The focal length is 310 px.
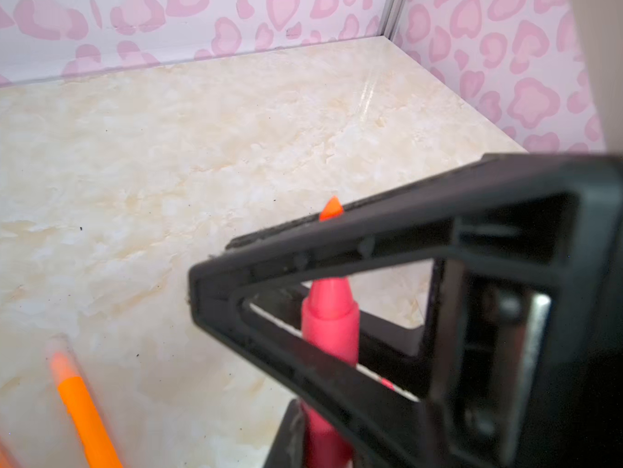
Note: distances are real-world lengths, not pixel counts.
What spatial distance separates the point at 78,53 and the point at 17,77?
0.272 feet

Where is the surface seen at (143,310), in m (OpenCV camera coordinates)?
(-0.152, 0.066, 0.288)

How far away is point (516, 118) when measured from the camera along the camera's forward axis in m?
0.61

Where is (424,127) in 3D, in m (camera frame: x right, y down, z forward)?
(0.202, -0.177, 0.542)

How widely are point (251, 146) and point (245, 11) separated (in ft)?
0.94

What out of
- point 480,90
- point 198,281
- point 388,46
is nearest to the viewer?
point 198,281

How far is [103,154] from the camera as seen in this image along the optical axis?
15.11 inches

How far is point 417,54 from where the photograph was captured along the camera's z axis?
28.94 inches

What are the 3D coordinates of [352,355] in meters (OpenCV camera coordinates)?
(0.011, 0.029, 0.078)

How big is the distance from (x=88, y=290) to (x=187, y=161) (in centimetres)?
17.9

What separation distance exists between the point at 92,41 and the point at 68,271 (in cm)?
35.3

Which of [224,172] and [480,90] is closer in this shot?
[224,172]

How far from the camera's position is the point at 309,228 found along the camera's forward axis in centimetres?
7.1

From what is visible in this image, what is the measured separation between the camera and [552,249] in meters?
0.04

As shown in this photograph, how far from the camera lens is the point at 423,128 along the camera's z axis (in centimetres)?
54.2

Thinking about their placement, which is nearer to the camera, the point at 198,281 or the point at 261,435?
the point at 198,281

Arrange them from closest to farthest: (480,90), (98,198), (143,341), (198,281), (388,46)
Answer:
(198,281), (143,341), (98,198), (480,90), (388,46)

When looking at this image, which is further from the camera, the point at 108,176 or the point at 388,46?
the point at 388,46

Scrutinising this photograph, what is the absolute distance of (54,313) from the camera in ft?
0.90

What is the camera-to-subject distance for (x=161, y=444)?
235mm

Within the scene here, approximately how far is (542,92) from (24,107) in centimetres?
81.1

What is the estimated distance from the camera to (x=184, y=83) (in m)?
0.49

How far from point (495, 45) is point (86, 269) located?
0.75 meters
